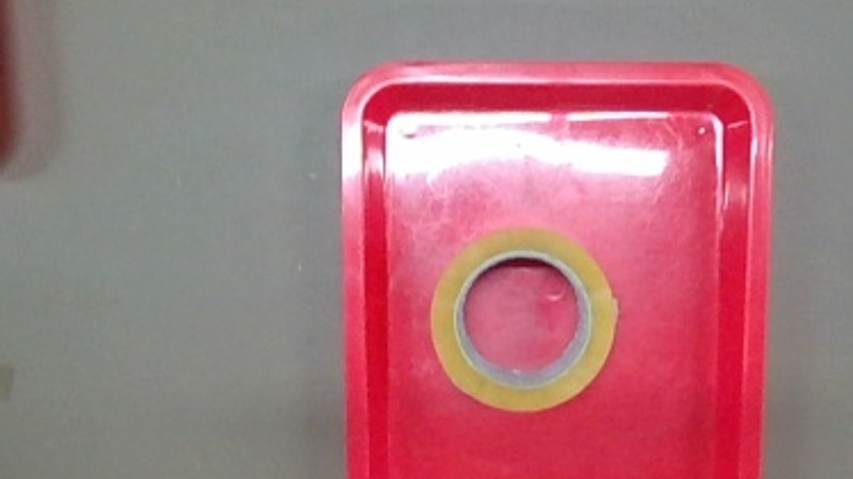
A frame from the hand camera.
### I want to know how far the tray @ (x=400, y=464) is from the tape @ (x=521, y=318). No need to be exact.
127 millimeters

### Give me the width of the tape, please. No need to be exact.
116 millimeters

